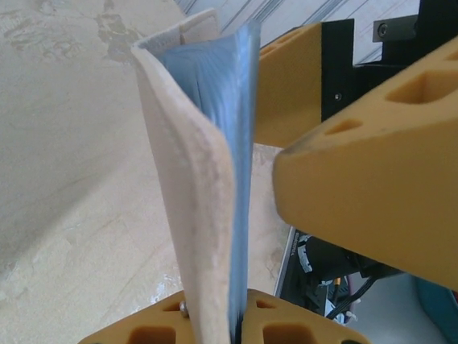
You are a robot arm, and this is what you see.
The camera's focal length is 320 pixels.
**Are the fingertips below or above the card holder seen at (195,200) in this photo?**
below

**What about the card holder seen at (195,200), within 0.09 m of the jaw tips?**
yes

